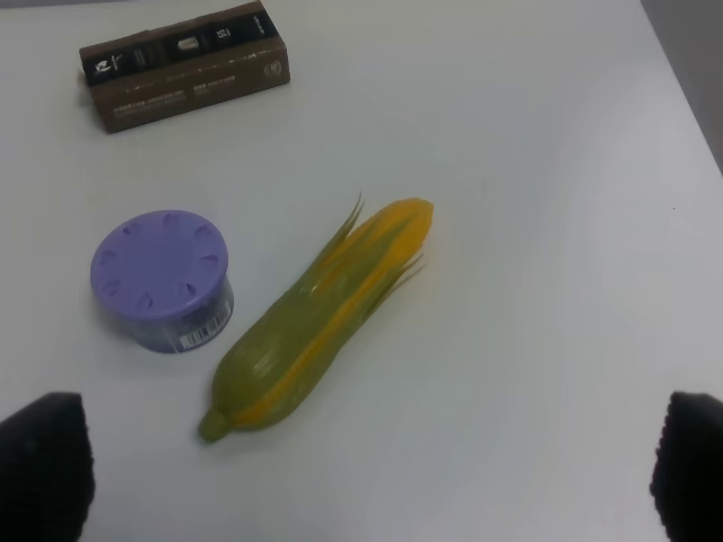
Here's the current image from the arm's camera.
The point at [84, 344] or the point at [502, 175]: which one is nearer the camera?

The point at [84, 344].

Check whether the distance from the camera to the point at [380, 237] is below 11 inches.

Nope.

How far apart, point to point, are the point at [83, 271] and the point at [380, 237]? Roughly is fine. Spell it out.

Eight inches.

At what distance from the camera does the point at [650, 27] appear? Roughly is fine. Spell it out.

Twenty-three inches.

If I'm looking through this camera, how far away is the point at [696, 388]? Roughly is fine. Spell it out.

Sixteen inches.

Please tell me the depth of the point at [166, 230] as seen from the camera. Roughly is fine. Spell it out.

Sixteen inches.

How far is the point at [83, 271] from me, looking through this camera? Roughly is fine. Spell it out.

Eighteen inches.

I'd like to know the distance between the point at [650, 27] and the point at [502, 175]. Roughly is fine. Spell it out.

Nine inches.

